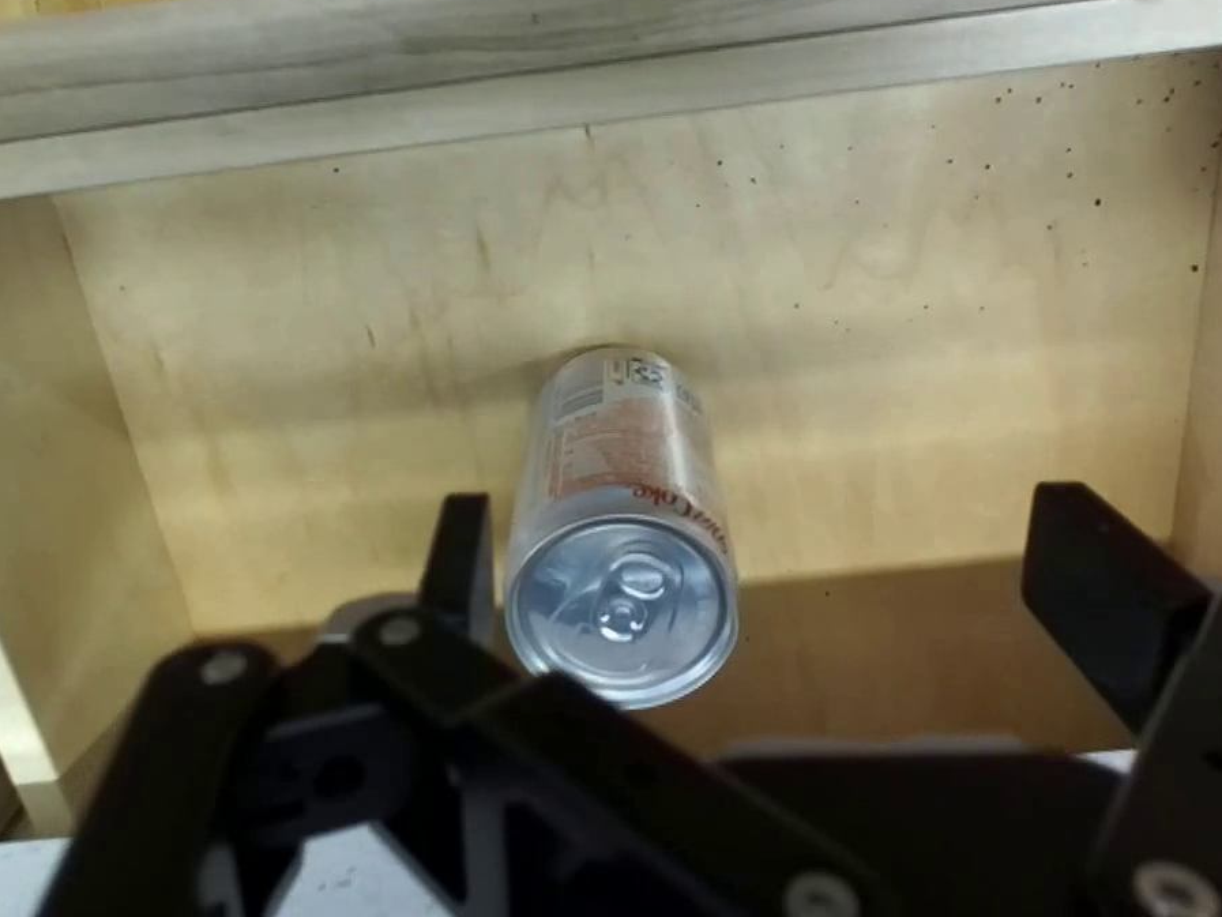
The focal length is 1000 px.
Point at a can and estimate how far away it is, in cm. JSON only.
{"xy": [632, 459], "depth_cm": 23.9}
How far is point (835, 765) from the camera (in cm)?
9.6
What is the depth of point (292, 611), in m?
0.352
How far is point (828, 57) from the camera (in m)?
0.176
